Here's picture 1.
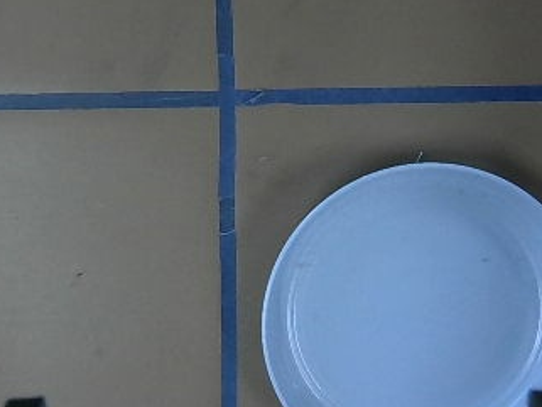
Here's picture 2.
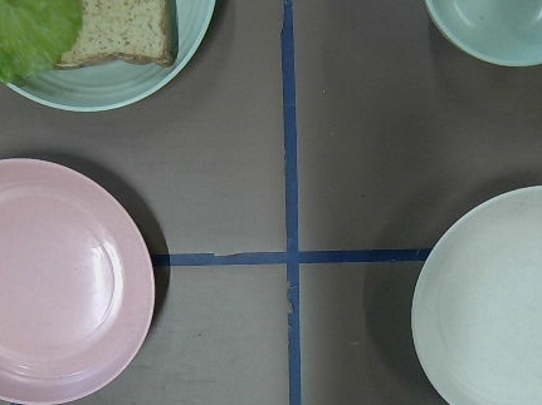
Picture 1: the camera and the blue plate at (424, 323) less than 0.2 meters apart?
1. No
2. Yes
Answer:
1.
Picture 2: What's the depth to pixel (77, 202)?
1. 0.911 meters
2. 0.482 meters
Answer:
2.
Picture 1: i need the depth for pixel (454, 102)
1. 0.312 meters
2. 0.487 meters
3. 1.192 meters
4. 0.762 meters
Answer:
2.
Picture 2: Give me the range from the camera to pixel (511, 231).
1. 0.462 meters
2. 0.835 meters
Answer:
1.
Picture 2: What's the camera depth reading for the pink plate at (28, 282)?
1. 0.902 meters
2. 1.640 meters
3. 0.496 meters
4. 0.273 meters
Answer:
3.
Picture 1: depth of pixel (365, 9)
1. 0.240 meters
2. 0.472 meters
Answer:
2.
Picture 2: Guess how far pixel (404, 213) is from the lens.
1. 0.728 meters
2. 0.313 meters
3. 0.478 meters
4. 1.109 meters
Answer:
3.
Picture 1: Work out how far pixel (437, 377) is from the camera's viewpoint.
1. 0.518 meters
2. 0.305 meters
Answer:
1.
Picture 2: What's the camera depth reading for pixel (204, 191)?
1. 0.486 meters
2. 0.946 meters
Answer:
1.
